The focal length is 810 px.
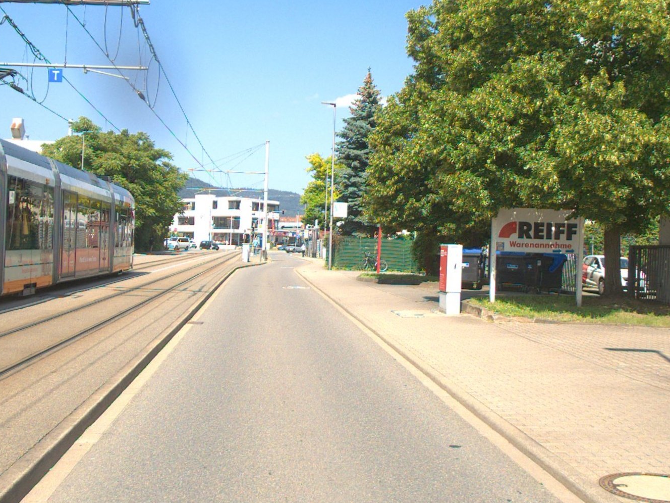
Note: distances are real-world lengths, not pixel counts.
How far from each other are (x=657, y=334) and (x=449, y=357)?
5628mm

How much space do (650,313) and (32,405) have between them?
49.4ft

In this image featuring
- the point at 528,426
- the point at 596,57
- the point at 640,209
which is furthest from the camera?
the point at 596,57

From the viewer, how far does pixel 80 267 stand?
75.3ft

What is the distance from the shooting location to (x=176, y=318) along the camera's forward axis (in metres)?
15.2

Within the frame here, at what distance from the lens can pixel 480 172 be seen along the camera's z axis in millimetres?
18521

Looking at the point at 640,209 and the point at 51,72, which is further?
the point at 640,209

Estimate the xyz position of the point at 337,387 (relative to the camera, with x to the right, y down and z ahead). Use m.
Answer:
(0.02, 1.42, 8.97)

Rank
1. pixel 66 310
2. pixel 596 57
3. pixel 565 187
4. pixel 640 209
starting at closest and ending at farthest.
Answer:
pixel 66 310, pixel 565 187, pixel 640 209, pixel 596 57

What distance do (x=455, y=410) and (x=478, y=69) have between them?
518 inches

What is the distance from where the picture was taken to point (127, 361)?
31.3 feet

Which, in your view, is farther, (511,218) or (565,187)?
(511,218)

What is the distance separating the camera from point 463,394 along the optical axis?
28.0 feet

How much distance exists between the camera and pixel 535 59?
17.4 m

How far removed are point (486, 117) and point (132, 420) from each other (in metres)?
13.1

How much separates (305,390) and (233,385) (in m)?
0.82

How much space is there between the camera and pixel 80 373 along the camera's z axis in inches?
336

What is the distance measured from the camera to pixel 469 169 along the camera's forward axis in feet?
61.0

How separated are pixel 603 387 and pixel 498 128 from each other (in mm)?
9818

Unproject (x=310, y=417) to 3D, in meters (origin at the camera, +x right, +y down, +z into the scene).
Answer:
(-0.22, 1.43, 7.36)

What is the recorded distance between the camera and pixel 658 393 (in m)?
8.75

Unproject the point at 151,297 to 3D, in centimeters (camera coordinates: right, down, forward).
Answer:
(-455, 109, 1996)

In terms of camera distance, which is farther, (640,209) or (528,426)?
(640,209)
